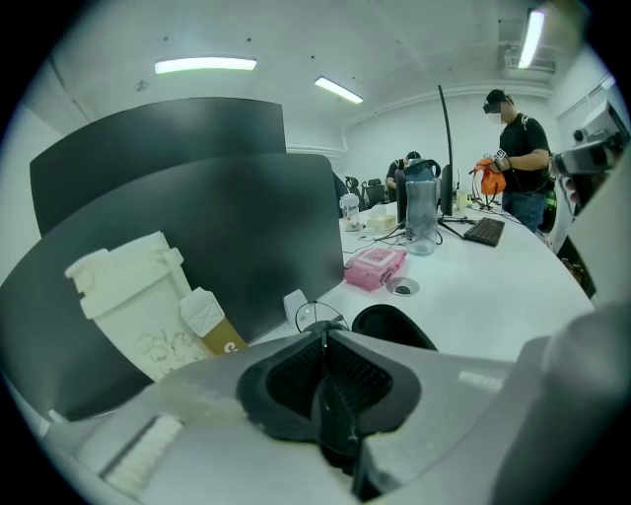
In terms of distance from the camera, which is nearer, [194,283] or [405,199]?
[194,283]

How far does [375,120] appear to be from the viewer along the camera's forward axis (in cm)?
271.4

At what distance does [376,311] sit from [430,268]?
8.70 inches

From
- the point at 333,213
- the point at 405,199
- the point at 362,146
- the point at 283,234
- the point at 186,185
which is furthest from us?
the point at 362,146

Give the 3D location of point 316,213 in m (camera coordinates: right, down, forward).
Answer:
(-0.003, -0.064, 0.224)

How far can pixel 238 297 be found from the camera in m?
0.169

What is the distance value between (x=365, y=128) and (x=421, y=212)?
13.405 ft

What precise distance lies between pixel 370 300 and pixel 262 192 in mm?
246

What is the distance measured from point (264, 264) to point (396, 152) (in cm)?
387.2

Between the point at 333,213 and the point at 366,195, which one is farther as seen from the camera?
the point at 366,195

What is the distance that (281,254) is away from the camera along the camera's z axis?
19.9cm

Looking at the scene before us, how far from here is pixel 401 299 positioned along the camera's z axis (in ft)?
0.801

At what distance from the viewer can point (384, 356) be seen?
64 millimetres

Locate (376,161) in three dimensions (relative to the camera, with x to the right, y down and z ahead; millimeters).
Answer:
(1366, -2262, 3099)

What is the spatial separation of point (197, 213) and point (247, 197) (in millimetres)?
58

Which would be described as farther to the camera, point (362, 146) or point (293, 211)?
point (362, 146)

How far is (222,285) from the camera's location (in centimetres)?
15.4

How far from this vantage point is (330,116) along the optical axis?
3017mm

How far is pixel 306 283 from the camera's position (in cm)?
23.9

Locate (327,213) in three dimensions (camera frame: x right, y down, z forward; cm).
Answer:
(1.4, -6.9, 23.8)

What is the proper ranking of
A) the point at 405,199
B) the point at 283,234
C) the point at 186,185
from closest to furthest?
the point at 186,185 < the point at 283,234 < the point at 405,199

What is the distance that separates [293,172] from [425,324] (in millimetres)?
291

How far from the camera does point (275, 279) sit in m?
0.200
